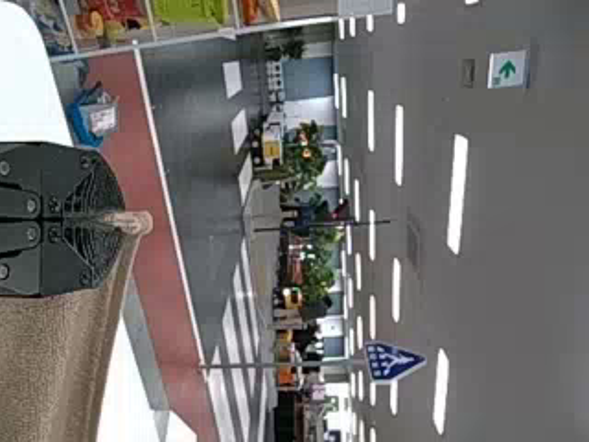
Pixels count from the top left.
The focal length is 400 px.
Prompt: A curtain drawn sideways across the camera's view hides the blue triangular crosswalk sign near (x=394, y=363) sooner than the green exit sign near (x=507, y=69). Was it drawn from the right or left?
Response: left

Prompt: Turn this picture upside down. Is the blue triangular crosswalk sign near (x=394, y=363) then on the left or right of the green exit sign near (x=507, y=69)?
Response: right

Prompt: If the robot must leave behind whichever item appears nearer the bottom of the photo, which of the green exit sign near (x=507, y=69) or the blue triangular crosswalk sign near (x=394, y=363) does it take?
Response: the green exit sign

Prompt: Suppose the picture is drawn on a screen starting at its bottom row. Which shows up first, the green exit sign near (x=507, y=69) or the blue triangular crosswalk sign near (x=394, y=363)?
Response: the blue triangular crosswalk sign

